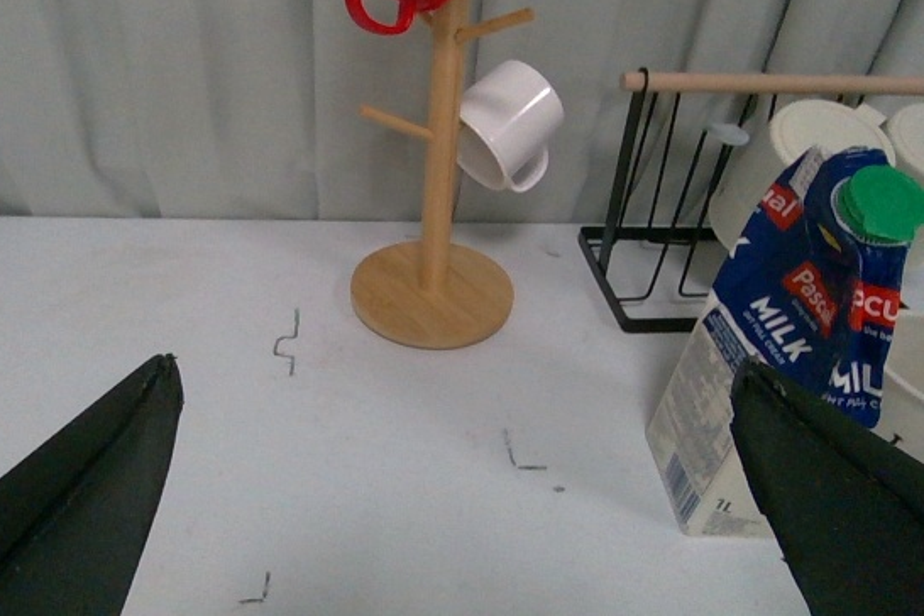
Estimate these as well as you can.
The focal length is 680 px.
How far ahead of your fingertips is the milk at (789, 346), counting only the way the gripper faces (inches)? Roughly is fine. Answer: 6in ahead.
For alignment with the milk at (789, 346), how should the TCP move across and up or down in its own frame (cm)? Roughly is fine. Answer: Move 18cm right and 14cm down.
